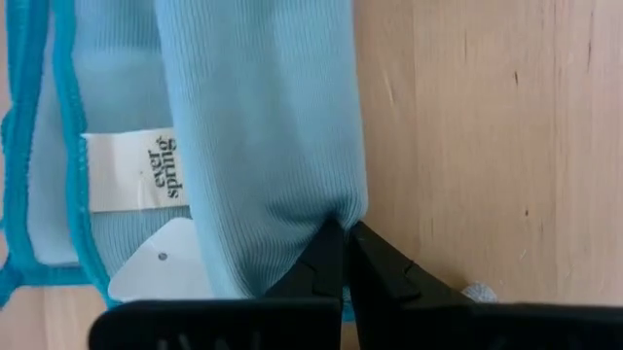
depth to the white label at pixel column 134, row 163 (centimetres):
10
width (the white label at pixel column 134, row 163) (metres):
0.03
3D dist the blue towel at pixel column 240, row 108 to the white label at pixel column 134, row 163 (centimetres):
4
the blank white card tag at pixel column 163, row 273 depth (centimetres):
10
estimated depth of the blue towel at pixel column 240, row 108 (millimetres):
96
